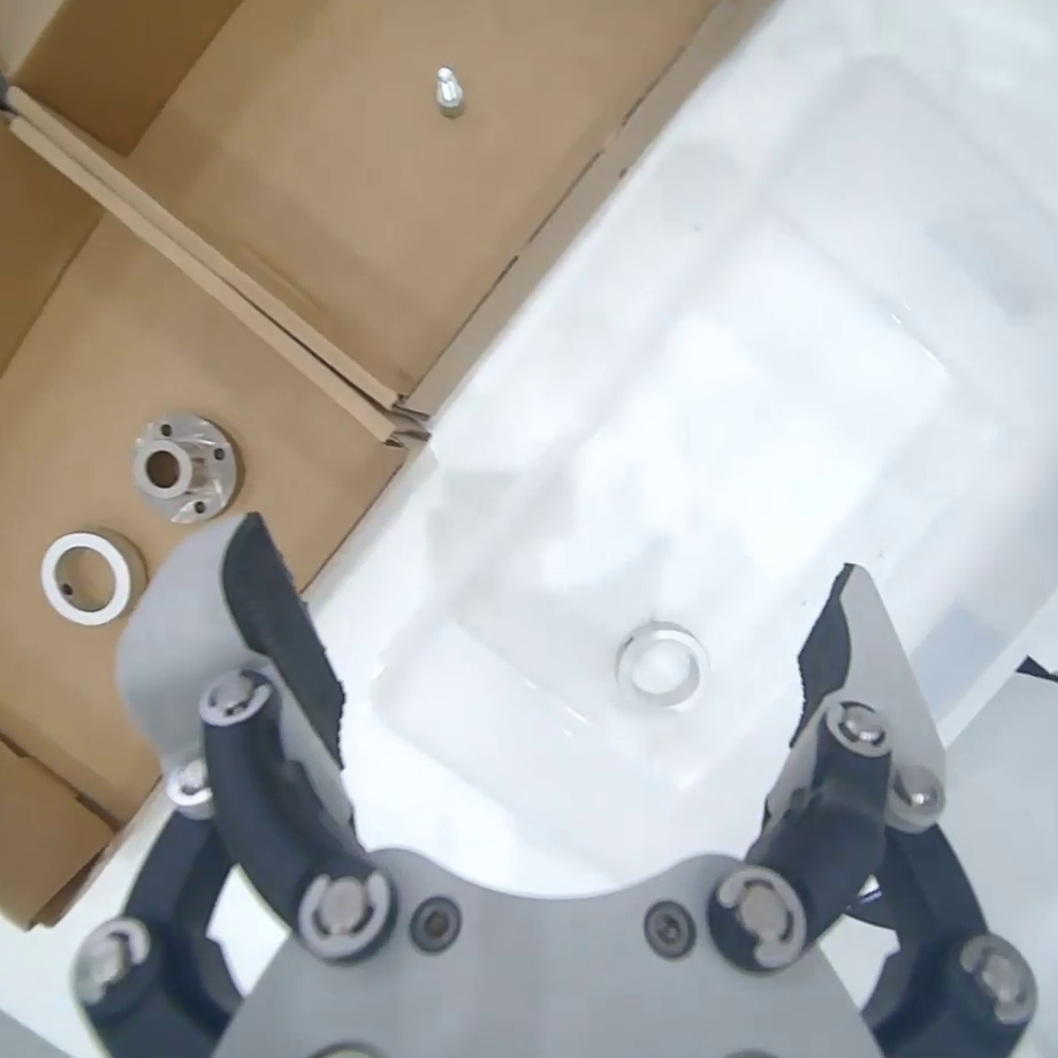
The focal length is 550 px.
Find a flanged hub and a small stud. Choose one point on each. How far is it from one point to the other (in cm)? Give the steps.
Flanged hub: at (181, 467), depth ≈ 26.1 cm
Small stud: at (449, 93), depth ≈ 24.9 cm
Gap across the image ≈ 21.8 cm
Depth gap = 26.1 - 24.9 = 1.2 cm
Total distance = sqrt(gap across the image^2 + depth gap^2) = sqrt(21.8^2 + 1.2^2) = 21.8 cm
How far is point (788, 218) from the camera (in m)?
0.273
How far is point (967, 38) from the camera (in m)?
0.258
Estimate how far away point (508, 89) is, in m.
0.260
